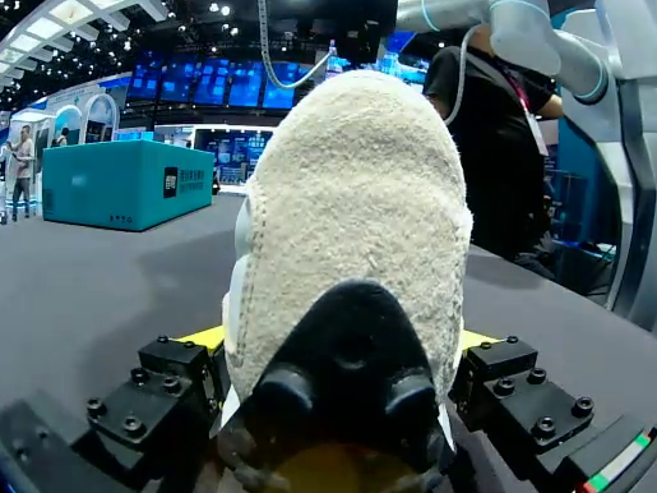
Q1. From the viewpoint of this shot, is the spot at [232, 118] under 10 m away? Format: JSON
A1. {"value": true}

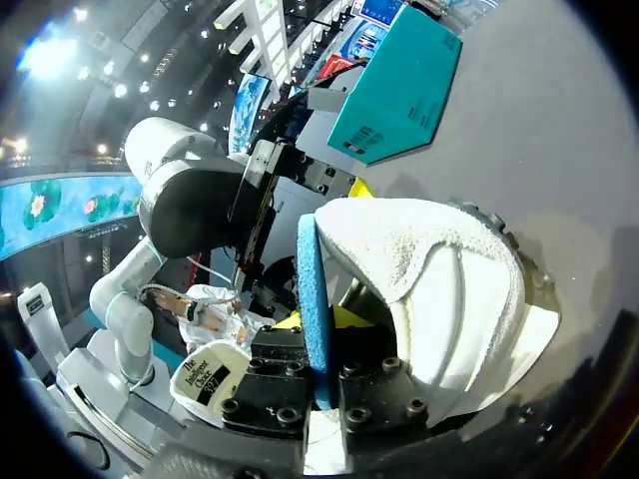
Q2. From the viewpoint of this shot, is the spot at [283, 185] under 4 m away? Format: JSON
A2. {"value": true}

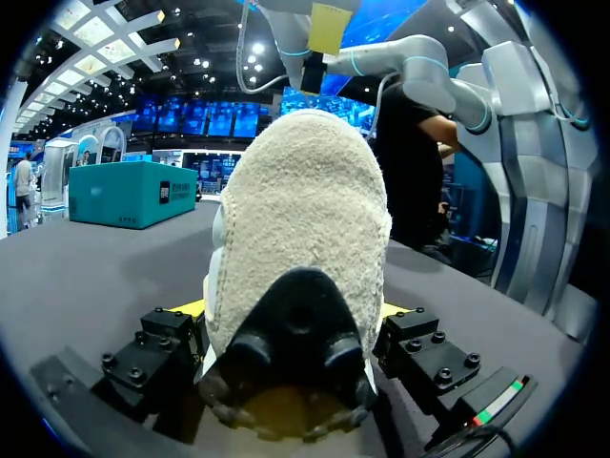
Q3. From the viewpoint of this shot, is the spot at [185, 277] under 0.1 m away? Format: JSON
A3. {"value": false}

